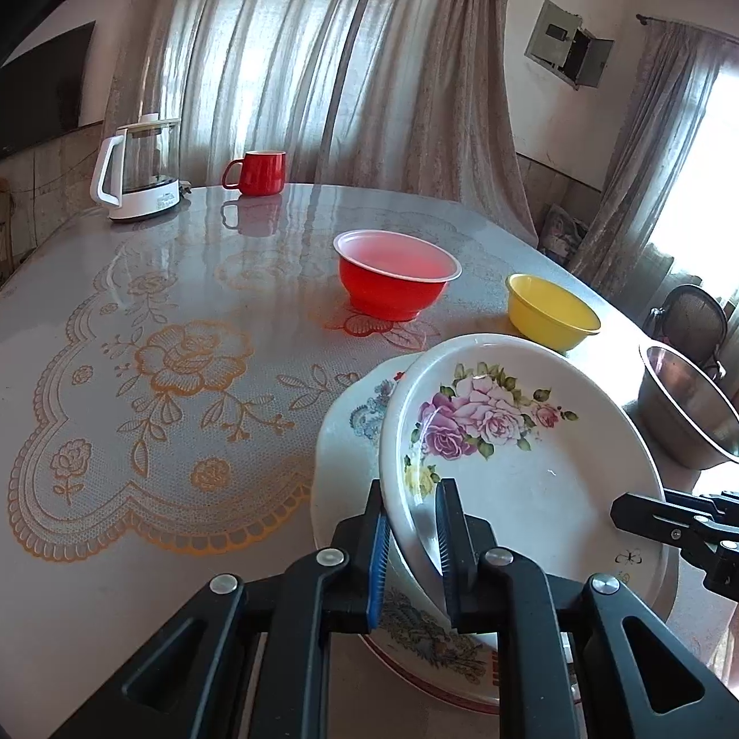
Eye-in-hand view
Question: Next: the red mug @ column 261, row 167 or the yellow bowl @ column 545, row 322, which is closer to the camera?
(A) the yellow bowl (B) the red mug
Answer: (A) the yellow bowl

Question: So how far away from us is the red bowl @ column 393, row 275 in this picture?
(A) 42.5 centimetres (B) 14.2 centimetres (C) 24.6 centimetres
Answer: (C) 24.6 centimetres

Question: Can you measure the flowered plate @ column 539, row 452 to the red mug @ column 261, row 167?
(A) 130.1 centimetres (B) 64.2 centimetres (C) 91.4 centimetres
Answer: (B) 64.2 centimetres

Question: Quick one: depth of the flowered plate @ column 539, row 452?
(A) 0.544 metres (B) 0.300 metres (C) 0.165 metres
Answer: (C) 0.165 metres

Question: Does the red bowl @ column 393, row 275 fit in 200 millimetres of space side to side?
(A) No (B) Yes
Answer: (B) Yes

